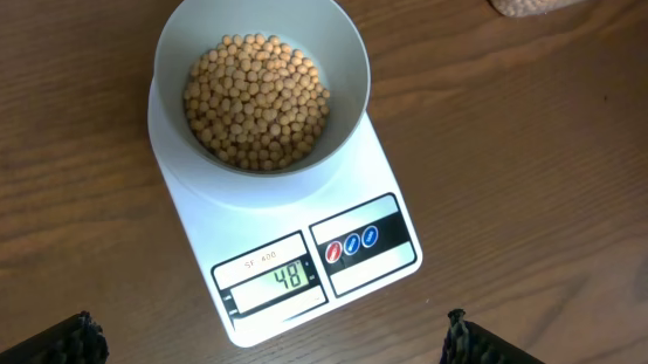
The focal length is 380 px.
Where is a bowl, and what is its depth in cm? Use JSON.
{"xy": [309, 20], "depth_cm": 23.4}
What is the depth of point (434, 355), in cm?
28.8
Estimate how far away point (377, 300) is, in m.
0.287
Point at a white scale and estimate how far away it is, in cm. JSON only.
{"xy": [303, 235], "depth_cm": 26.5}
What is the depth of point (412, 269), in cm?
27.7
